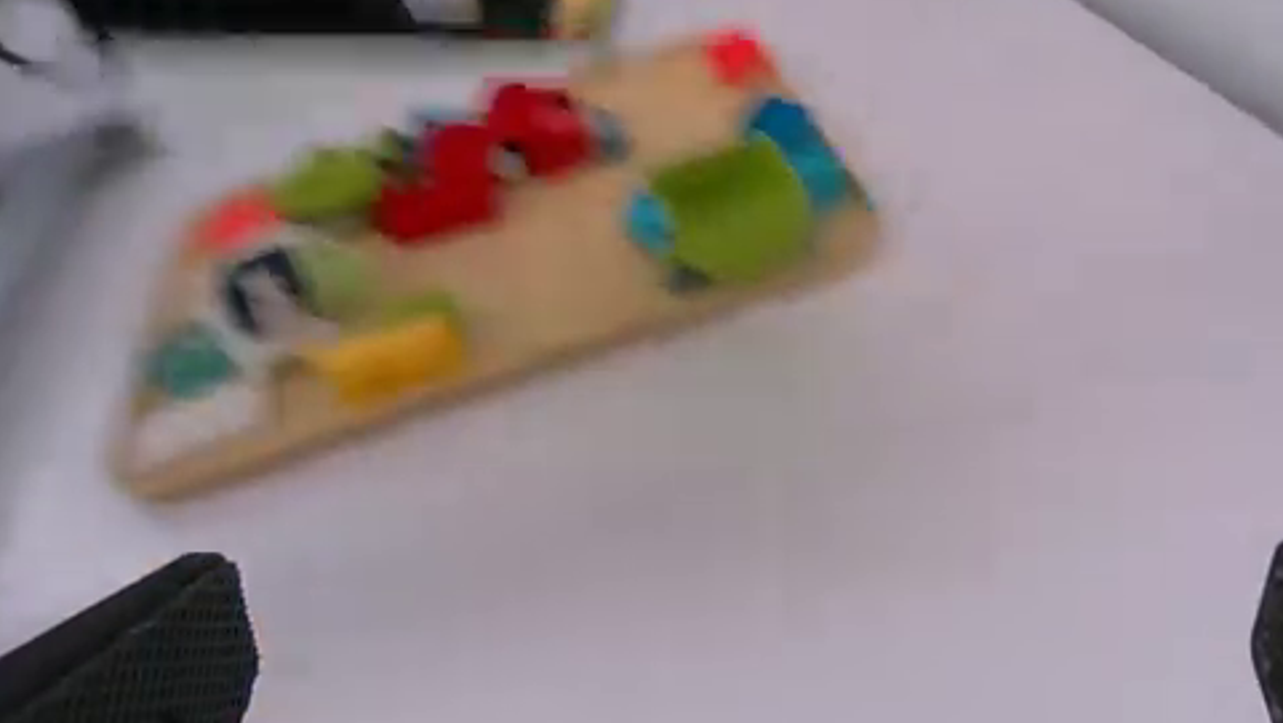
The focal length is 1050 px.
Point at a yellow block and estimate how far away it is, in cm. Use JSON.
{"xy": [369, 369], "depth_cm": 47.3}
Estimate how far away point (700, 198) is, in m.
0.51
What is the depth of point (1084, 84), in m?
0.58
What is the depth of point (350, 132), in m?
0.73
